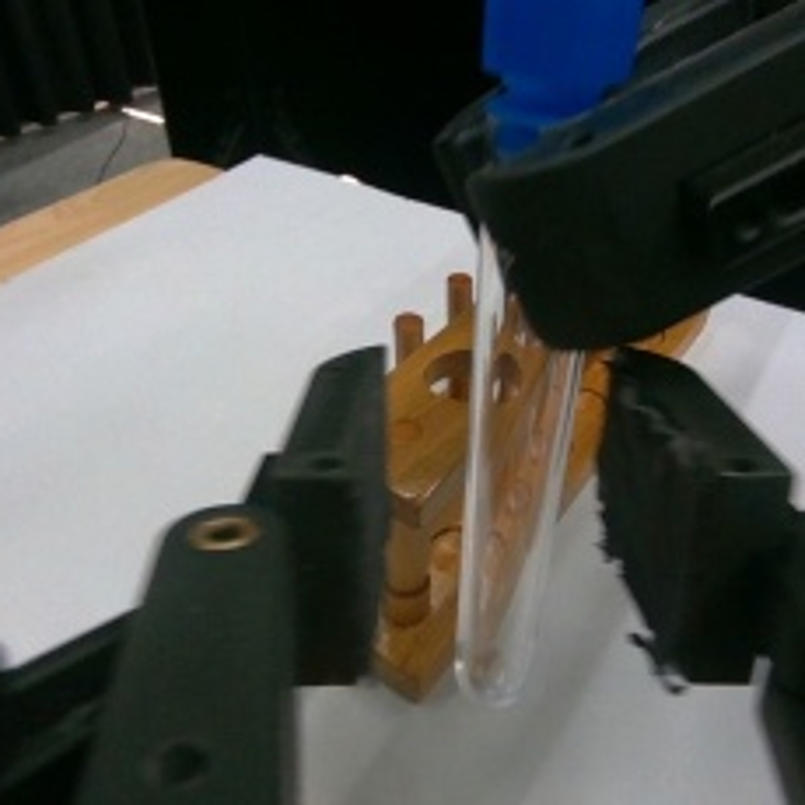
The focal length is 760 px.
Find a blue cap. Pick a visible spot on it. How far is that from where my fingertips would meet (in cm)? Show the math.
Where the fingertips would meet: at (491, 436), depth ≈ 11.4 cm
Blue cap: at (565, 12), depth ≈ 7.8 cm
Forward = object depth - fingertip depth = 7.8 - 11.4 = -3.6 cm
Right of the fingertips ≈ 0.5 cm
Down from the fingertips ≈ -4.6 cm
Total distance = sqrt(forward^2 + right^2 + down^2) = sqrt((-3.6)^2 + 0.5^2 + (-4.6)^2) = 5.9 cm
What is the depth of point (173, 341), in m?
0.362
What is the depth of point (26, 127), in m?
2.183
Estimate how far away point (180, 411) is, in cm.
32.2
